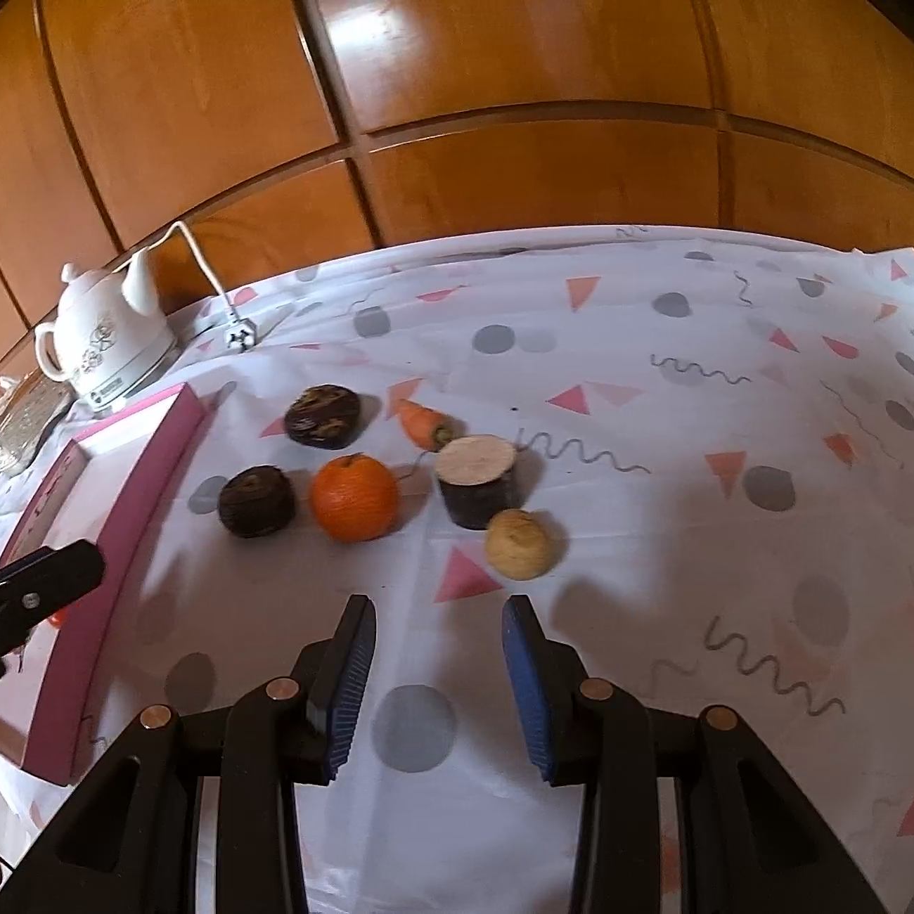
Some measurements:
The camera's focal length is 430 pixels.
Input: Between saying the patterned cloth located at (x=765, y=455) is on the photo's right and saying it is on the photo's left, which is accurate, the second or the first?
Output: The first.
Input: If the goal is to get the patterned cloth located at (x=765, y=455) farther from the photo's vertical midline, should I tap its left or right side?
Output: Left.
